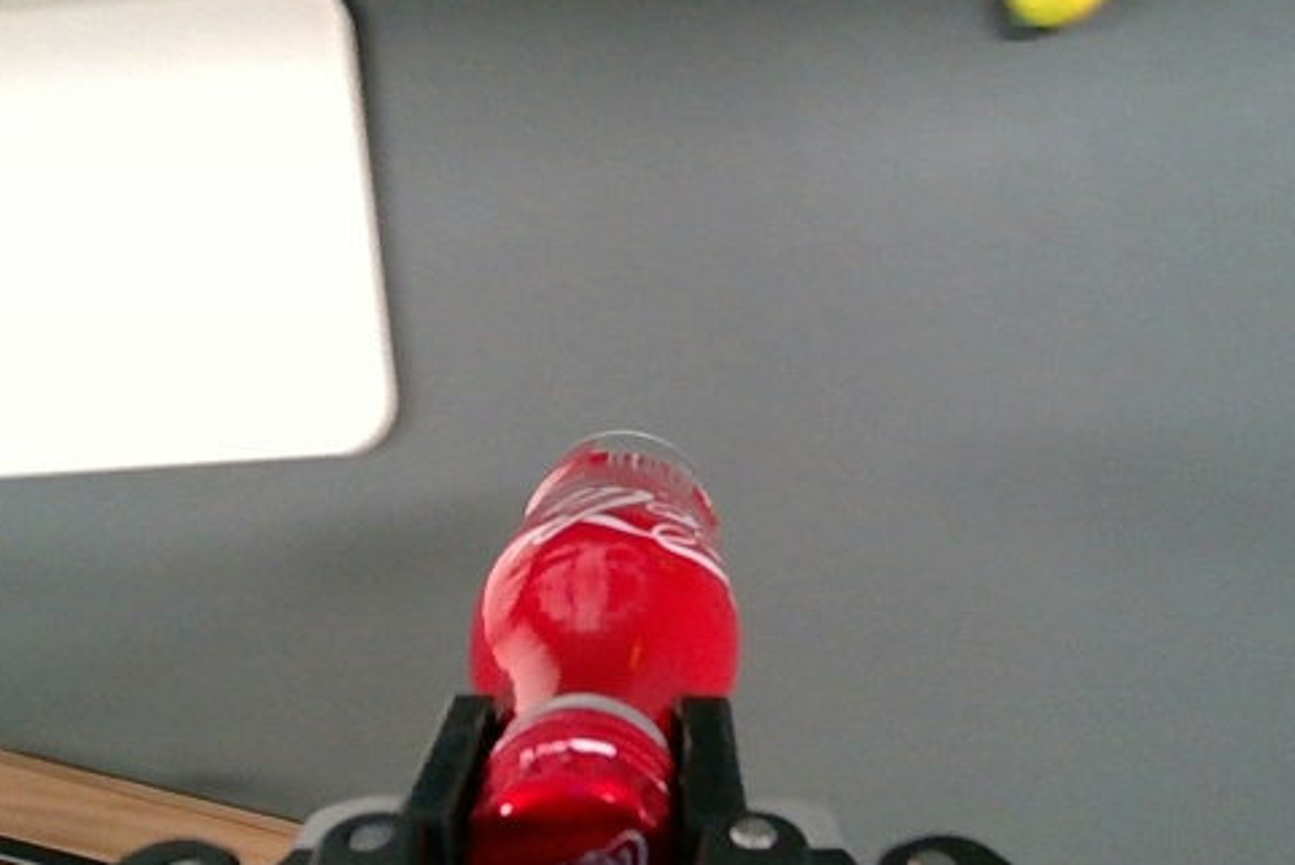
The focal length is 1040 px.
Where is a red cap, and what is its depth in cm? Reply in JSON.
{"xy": [577, 852], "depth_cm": 11.6}
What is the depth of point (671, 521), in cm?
18.3
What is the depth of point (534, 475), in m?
0.592
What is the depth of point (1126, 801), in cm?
61.3
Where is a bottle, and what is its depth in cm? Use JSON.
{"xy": [607, 604], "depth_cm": 15.9}
